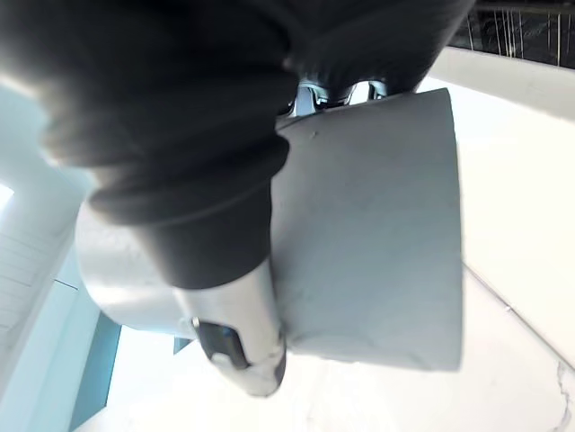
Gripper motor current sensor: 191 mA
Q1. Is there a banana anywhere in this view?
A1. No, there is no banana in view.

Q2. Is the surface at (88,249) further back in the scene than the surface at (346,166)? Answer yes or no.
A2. yes

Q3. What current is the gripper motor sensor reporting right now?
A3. The gripper motor current sensor reads 191 mA.

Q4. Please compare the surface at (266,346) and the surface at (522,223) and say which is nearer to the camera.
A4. the surface at (266,346)

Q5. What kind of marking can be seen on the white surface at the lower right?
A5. thin grey veins

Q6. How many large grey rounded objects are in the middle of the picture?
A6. one

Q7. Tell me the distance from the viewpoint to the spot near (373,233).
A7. approximately 7.5 cm

